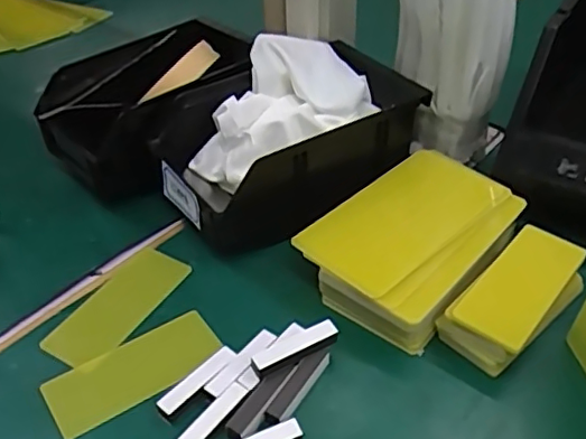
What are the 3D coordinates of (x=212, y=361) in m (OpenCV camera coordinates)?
(-0.045, 0.079, 0.355)

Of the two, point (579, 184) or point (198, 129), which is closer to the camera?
point (579, 184)

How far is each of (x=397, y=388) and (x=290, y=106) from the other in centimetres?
21.6

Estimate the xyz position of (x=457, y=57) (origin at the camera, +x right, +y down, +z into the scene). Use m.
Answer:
(0.114, -0.112, 0.443)

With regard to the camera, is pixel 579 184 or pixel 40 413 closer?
pixel 40 413

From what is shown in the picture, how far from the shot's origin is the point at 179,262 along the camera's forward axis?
428 mm

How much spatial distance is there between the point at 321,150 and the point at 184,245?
0.115m

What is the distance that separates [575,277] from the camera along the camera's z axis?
390 mm

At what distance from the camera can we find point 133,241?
0.452m

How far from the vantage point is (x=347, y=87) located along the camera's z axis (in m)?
0.463

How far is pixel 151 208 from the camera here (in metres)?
0.474

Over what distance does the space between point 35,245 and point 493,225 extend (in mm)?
321

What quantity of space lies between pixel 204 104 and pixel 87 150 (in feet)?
0.304

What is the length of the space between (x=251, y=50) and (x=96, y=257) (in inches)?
7.44

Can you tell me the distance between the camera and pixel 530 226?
1.347 feet

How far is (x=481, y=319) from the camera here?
35.6cm

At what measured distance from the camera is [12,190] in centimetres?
51.9

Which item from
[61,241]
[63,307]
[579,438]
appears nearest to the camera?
[579,438]

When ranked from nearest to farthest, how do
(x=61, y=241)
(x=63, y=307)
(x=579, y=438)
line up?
(x=579, y=438)
(x=63, y=307)
(x=61, y=241)

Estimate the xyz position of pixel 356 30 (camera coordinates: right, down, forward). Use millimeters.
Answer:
(54, -159, 536)

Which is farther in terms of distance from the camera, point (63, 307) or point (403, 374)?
point (63, 307)

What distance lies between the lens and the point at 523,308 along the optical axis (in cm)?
36.2

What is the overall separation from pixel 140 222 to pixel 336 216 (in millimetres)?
148
